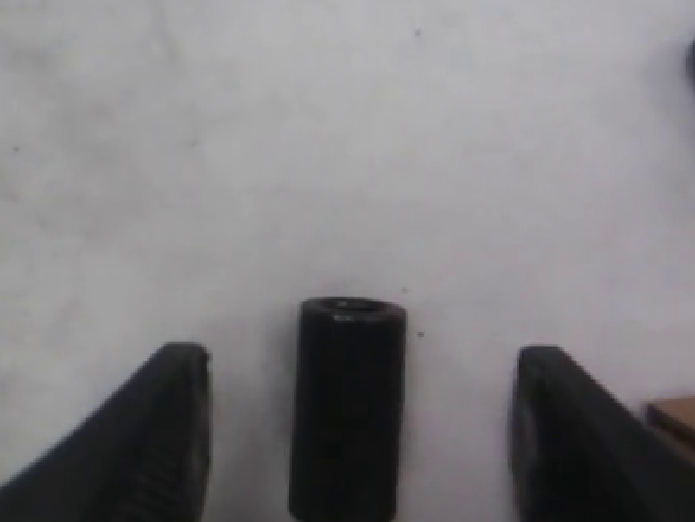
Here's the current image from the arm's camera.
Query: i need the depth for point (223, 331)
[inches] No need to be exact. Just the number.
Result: 6
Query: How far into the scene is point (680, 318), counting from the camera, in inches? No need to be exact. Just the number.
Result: 6
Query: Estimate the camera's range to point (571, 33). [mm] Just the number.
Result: 153
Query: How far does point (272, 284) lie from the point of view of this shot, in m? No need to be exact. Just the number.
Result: 0.15
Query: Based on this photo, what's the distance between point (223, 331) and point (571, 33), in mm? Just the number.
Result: 83
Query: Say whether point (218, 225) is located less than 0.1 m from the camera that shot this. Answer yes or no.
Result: no
